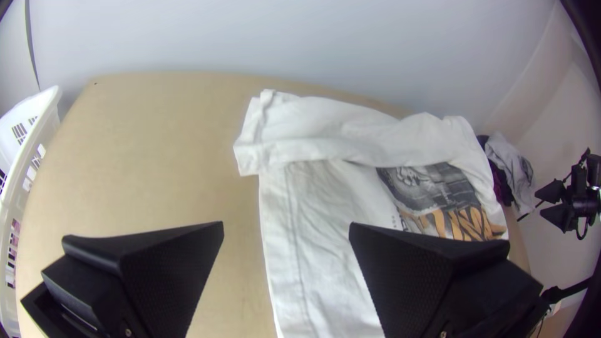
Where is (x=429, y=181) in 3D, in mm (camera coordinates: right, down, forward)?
(264, 15, 331)

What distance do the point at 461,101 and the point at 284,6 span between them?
0.770 m

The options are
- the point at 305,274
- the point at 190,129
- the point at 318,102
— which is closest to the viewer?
the point at 305,274

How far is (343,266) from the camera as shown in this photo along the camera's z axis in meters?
0.203

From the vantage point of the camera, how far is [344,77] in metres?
0.520

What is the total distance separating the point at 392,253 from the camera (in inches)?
2.73

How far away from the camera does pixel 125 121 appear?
0.231 metres

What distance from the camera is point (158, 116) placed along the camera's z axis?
251 mm

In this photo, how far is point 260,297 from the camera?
0.168 m

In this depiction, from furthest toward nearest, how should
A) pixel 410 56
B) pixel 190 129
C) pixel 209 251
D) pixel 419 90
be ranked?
pixel 419 90 > pixel 410 56 > pixel 190 129 > pixel 209 251

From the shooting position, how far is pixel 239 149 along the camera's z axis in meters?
0.211

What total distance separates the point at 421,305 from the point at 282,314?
146mm

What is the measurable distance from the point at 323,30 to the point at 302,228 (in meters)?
0.426

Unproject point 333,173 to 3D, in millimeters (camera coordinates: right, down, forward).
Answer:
(63, 0, 277)

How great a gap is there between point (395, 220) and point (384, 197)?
34 mm

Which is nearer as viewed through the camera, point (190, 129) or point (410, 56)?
point (190, 129)

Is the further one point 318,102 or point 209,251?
point 318,102

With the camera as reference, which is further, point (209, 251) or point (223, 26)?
point (223, 26)

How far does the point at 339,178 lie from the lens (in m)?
0.274

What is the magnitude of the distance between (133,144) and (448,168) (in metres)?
0.549

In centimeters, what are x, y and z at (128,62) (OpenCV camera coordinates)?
(-37.4, -26.5, 36.4)

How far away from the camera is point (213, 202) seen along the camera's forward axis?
208 mm

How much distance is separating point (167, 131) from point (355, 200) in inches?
9.99
